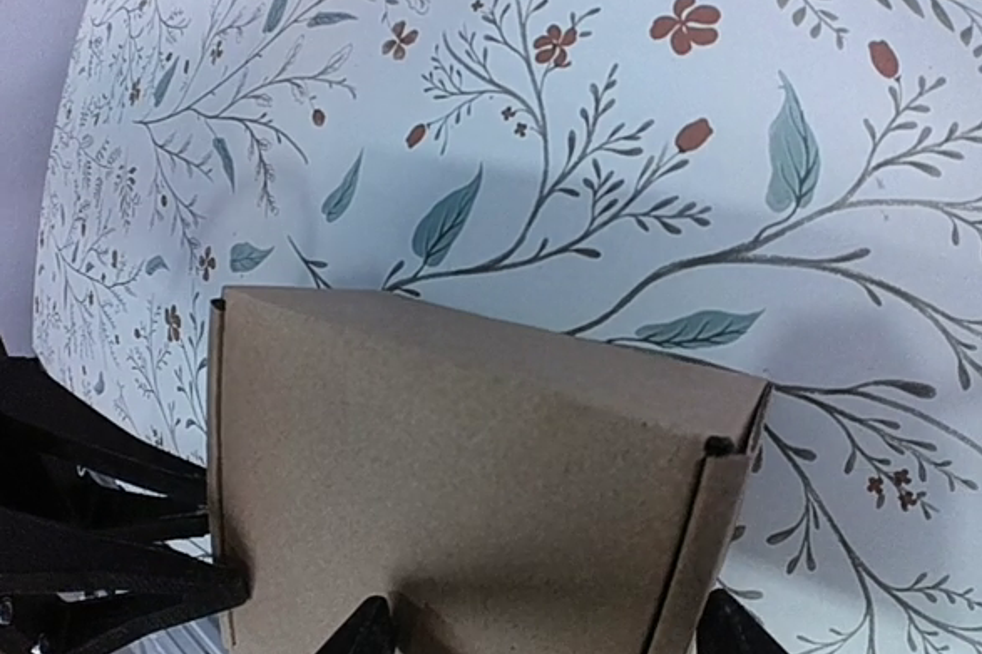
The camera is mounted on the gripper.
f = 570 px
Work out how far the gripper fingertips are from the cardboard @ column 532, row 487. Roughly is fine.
I estimate 3cm.
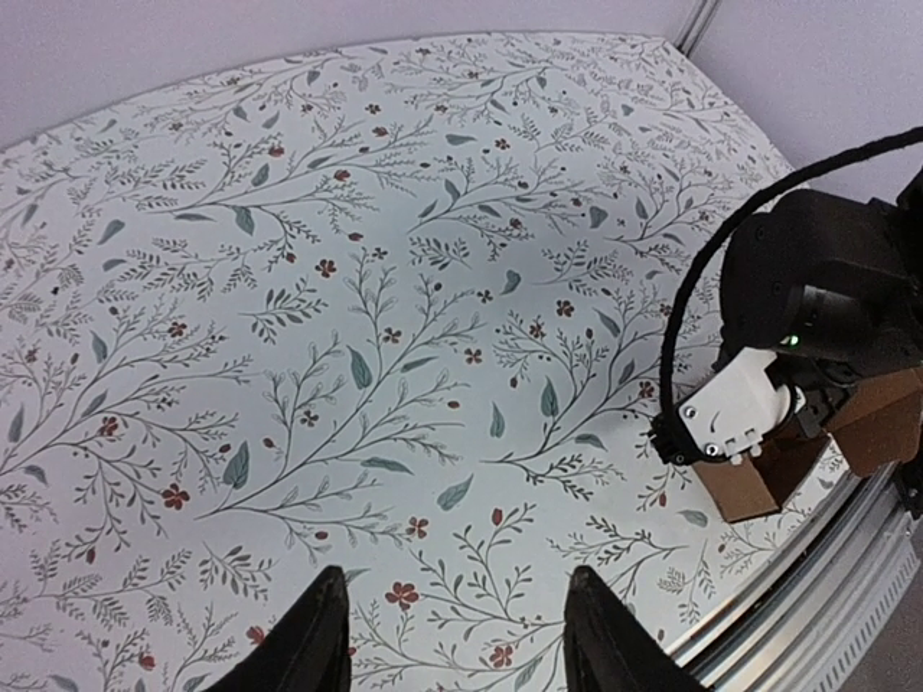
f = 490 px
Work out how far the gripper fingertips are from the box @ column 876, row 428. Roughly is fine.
I estimate 36cm.
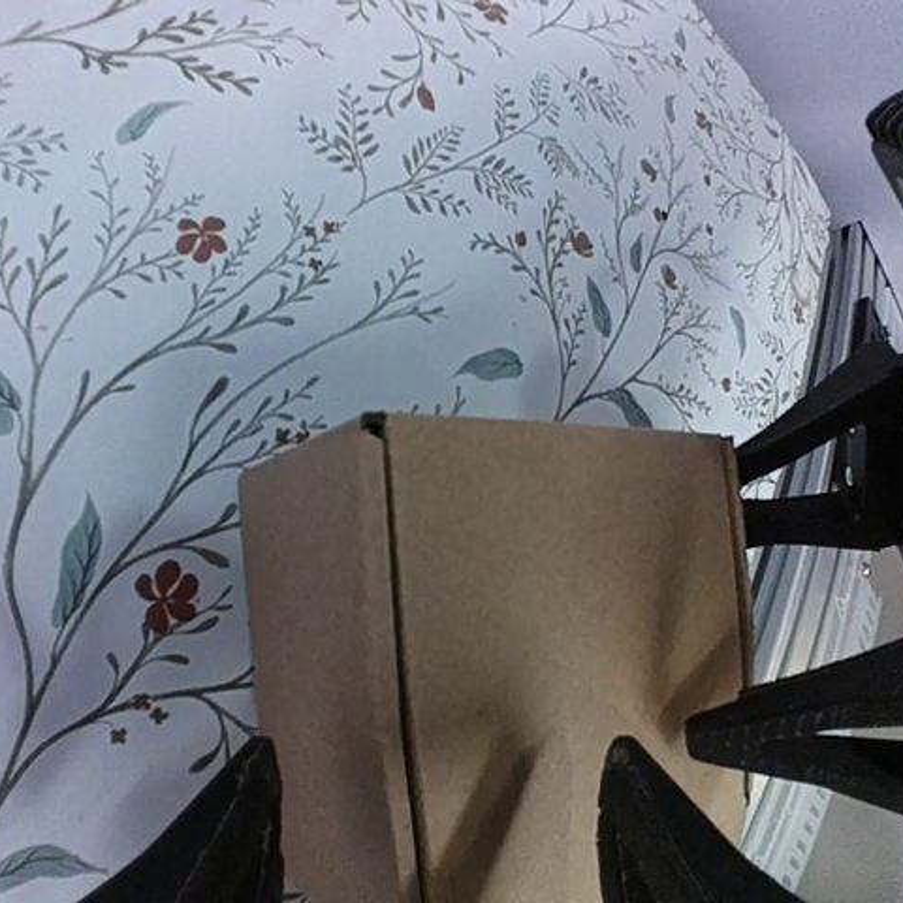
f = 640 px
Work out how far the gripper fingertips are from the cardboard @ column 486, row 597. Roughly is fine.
I estimate 3cm.
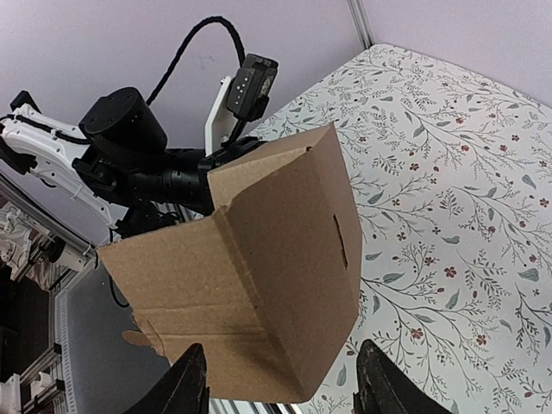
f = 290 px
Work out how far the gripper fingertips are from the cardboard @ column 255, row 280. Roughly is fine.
I estimate 3cm.
